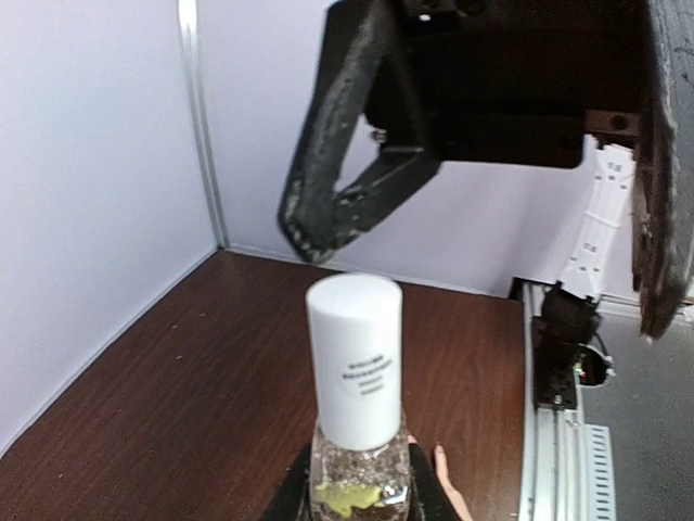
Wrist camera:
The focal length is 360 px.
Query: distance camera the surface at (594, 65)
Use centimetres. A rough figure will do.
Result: 8 centimeters
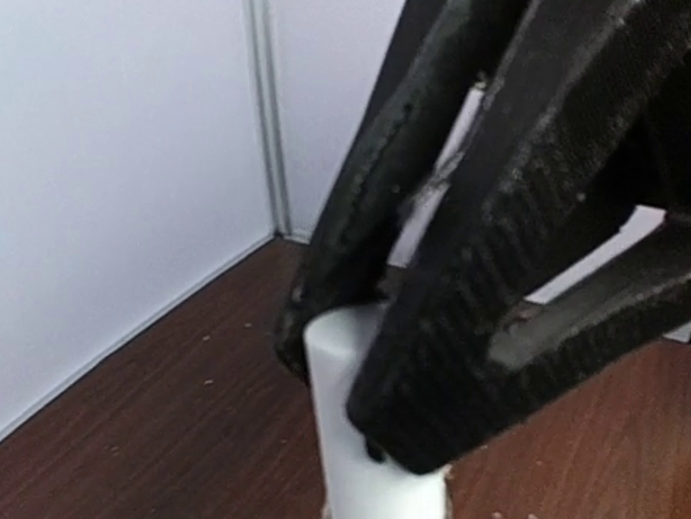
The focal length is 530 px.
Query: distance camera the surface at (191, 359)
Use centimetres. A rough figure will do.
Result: 63 centimeters
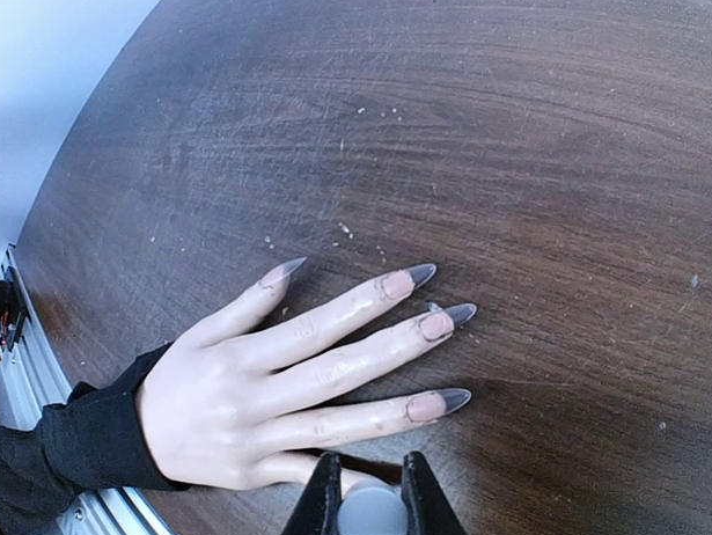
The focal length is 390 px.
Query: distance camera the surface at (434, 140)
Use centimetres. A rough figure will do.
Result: 18 centimeters
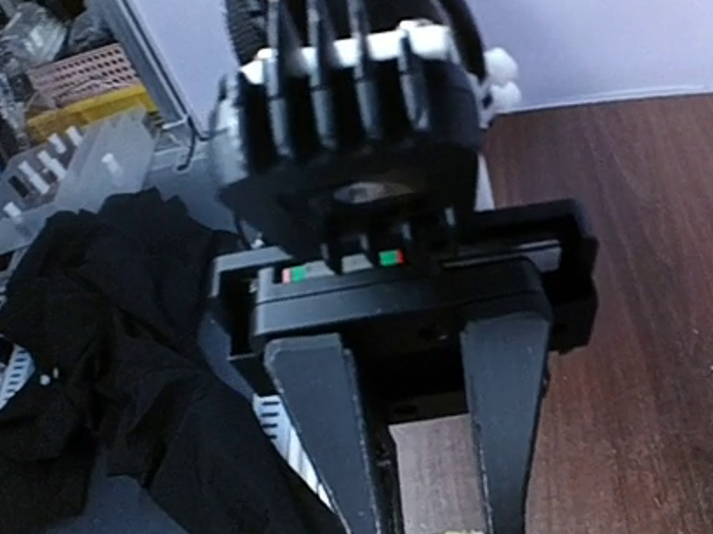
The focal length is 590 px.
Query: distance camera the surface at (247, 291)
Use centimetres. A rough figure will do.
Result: 15 centimeters
